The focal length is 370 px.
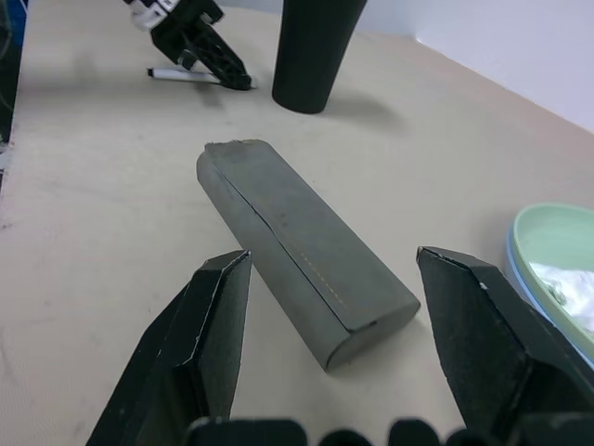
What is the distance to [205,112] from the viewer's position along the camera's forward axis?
12.32 inches

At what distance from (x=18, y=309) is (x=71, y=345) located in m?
0.028

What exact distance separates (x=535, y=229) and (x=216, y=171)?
0.694 feet

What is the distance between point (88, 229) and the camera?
0.183 meters

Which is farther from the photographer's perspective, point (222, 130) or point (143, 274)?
point (222, 130)

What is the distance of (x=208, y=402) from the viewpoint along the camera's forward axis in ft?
0.211

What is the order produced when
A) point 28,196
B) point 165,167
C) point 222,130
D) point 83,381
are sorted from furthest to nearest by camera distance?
1. point 222,130
2. point 165,167
3. point 28,196
4. point 83,381

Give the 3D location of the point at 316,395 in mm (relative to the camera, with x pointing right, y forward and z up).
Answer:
(11, 146, -70)

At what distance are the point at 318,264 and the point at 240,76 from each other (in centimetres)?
26.3

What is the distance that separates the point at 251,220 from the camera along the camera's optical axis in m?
0.184

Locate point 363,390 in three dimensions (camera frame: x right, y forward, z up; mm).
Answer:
(31, 152, -71)

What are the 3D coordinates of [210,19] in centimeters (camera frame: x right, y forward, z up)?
(-7.1, 32.1, 18.1)

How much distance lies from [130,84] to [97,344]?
0.832 ft

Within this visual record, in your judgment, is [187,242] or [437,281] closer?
[437,281]

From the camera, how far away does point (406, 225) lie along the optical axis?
10.05 inches

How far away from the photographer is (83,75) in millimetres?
309

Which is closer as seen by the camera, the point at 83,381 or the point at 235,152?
the point at 83,381

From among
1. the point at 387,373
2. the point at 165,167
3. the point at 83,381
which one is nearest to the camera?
the point at 83,381

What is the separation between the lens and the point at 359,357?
6.45 inches

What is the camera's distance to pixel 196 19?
31.3 centimetres

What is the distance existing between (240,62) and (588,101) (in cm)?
62.6

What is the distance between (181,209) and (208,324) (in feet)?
0.507

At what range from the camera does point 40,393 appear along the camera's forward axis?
12.4 cm
